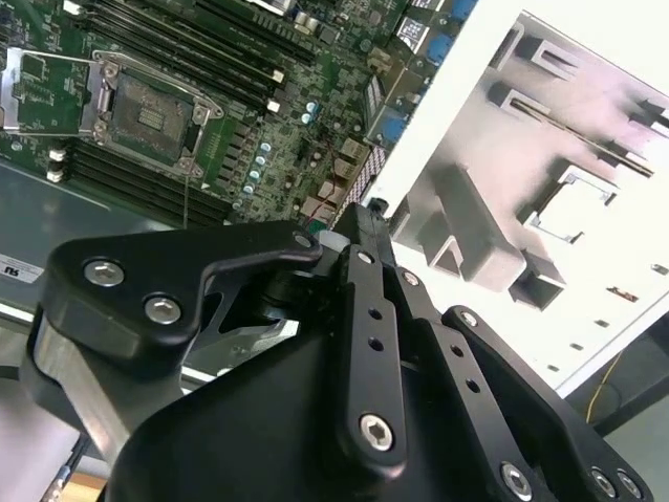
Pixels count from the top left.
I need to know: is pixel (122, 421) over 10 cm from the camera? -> no
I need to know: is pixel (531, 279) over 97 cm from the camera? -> no
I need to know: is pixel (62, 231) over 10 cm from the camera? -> yes
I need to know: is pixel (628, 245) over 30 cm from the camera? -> yes
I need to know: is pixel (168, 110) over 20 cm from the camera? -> yes
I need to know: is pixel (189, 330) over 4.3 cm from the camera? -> yes
